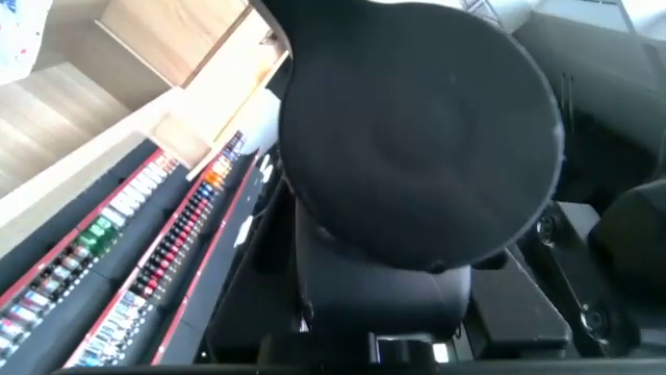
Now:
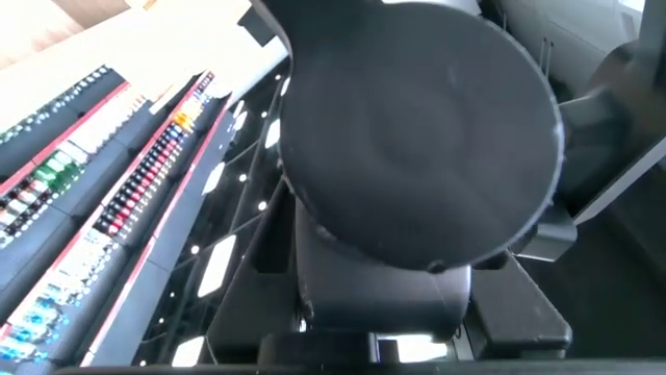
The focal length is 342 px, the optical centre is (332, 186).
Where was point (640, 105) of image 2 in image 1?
out of view
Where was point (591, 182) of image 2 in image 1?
out of view
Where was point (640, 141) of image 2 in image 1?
out of view
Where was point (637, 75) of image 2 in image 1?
out of view
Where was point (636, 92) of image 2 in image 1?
out of view
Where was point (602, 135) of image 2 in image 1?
out of view
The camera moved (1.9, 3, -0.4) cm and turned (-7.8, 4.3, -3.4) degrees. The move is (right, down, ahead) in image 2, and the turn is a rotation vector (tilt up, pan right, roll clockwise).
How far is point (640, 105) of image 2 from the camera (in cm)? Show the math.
Same point in image 1: out of view, so can't triangulate
Depth by eye: about 16.9 cm
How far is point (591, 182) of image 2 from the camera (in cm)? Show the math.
Same point in image 1: out of view, so can't triangulate
Depth by eye: about 18.6 cm
